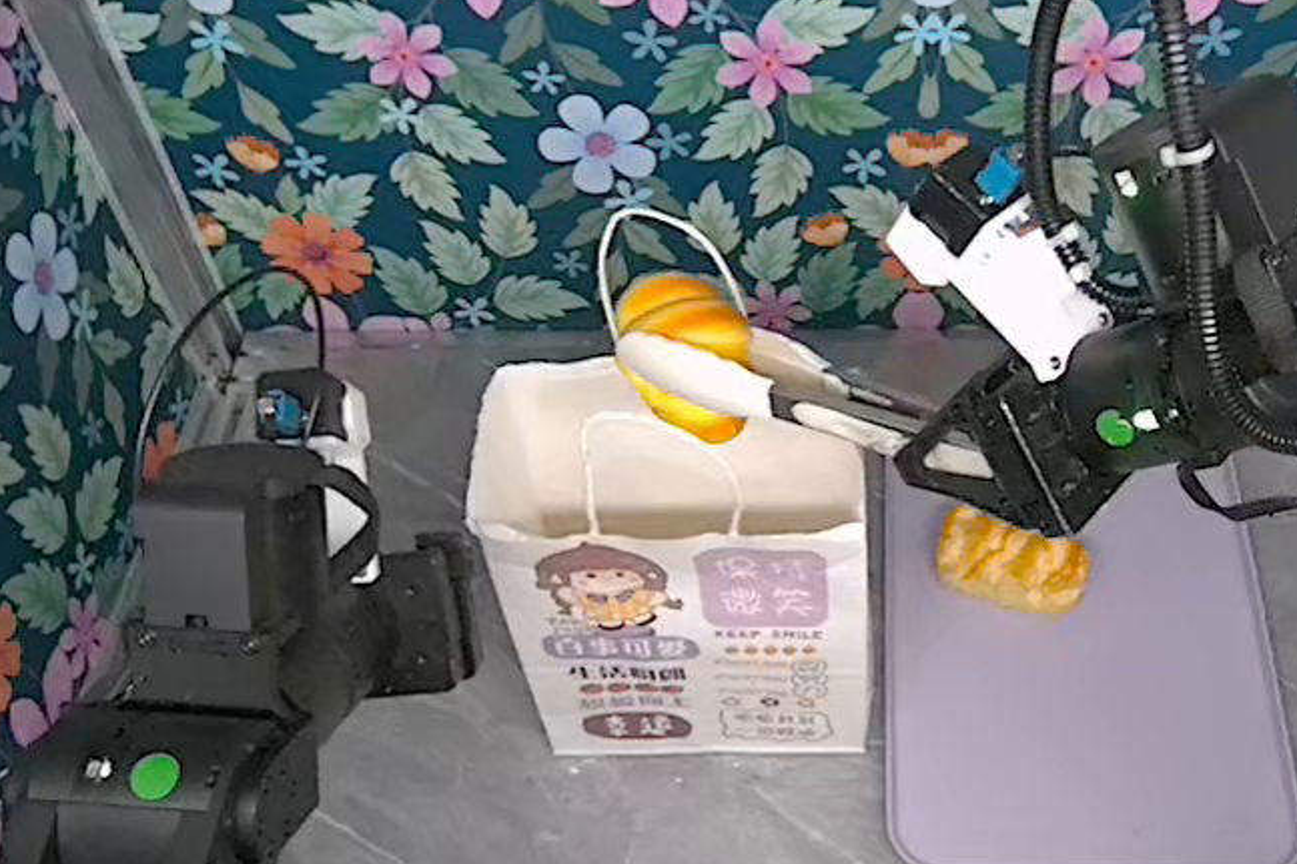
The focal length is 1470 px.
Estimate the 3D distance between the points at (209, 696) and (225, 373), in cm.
81.5
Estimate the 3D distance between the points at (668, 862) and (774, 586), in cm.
23.9
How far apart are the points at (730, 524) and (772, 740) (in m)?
0.26
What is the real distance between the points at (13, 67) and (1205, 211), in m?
0.87
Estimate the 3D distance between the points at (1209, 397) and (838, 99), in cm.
63.1
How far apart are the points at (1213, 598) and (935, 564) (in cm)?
20.1
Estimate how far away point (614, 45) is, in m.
1.06
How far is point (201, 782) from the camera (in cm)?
47.1
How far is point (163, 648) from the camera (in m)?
0.52
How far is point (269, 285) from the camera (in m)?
1.24
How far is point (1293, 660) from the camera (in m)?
1.03
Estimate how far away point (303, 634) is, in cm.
58.0
